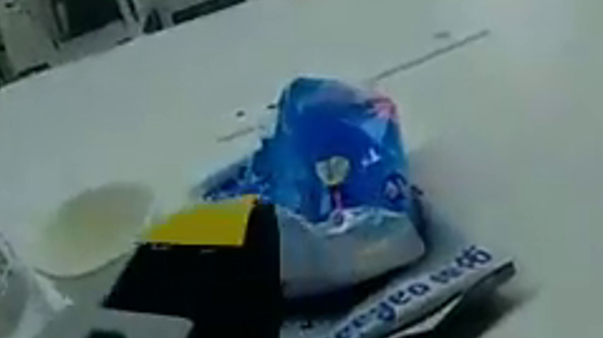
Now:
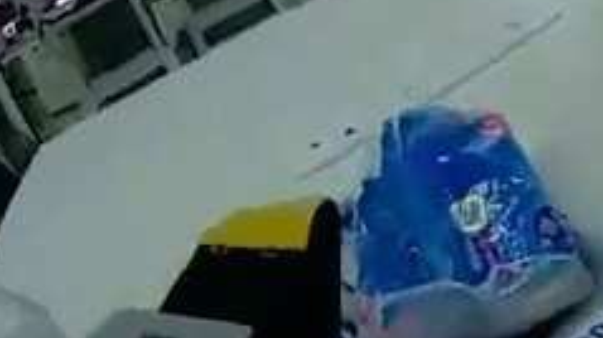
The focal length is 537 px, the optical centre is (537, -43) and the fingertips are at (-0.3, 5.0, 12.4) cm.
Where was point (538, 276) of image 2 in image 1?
[367, 226]
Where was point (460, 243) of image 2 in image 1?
[316, 191]
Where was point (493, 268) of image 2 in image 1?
[333, 212]
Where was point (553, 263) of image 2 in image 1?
[385, 219]
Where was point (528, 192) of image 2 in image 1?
[386, 160]
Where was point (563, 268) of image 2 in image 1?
[394, 226]
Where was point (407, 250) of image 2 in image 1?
[264, 185]
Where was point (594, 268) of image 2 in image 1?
[428, 237]
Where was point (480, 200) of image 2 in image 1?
[345, 161]
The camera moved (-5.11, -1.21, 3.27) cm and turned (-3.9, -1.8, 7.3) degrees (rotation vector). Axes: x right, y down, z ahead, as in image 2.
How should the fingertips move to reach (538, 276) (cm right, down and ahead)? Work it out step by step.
In image 1: (367, 226)
Lens distortion: too large to triangulate
Depth by eye ≈ 17.9 cm
Right of the camera ≈ 0.1 cm
Down from the camera ≈ 12.2 cm
Offset = (right, down, depth) - fingertips = (0.1, 12.2, 17.9) - (-0.3, 5.0, 12.4) = (0.4, 7.2, 5.5) cm
Between the fingers? no
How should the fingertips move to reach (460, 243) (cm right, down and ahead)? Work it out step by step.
In image 1: (316, 191)
Lens distortion: too large to triangulate
Depth by eye ≈ 19.8 cm
Right of the camera ≈ -3.2 cm
Down from the camera ≈ 11.8 cm
Offset = (right, down, depth) - fingertips = (-3.2, 11.8, 19.8) - (-0.3, 5.0, 12.4) = (-2.9, 6.8, 7.4) cm
Between the fingers? no
